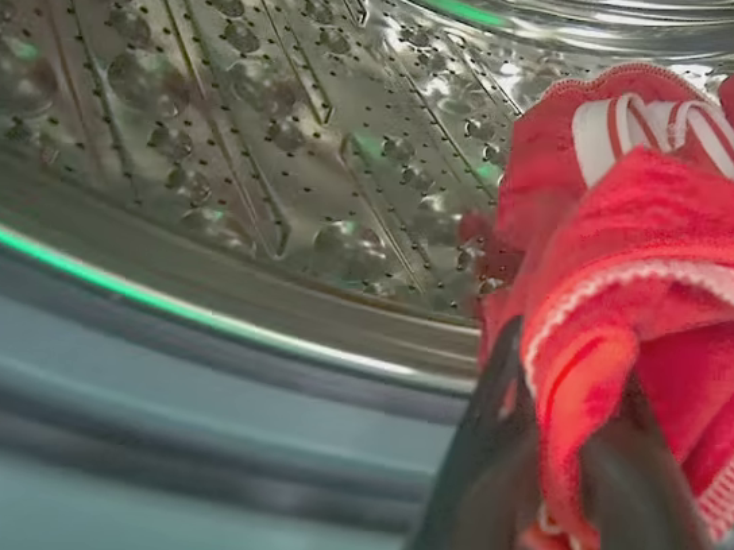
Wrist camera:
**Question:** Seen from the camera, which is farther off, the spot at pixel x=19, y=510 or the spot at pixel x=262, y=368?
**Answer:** the spot at pixel x=262, y=368

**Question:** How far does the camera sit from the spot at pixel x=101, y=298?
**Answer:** 150 mm

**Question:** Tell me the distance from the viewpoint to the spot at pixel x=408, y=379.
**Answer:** 148 mm

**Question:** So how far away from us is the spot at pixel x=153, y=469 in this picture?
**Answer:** 138 mm

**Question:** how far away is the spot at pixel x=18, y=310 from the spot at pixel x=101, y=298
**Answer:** 14 mm

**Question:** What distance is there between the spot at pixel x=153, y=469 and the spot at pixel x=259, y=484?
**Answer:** 19 mm

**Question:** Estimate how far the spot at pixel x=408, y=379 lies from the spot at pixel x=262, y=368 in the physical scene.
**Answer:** 31 mm

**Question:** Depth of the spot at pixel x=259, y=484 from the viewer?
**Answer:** 138 mm

